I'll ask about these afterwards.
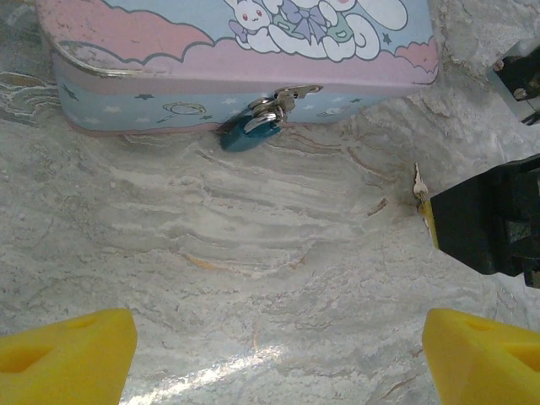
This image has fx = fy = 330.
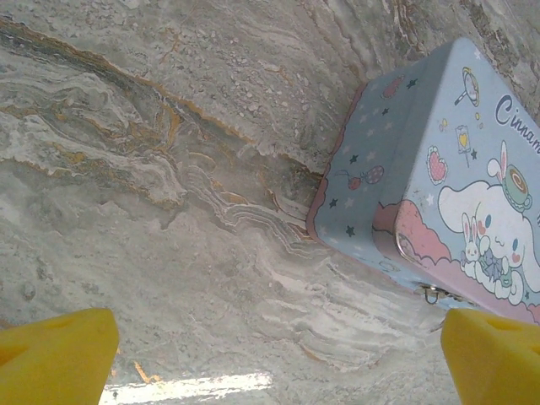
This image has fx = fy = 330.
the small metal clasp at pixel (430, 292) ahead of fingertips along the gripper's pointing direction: 9.6cm
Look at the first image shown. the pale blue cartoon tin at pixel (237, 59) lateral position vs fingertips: left by 1.3cm
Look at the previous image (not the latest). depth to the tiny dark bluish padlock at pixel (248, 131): 16.2cm
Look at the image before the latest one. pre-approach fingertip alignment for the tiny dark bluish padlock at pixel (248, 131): left by 1.3cm, up by 3.1cm
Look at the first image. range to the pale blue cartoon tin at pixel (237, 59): 11.1cm
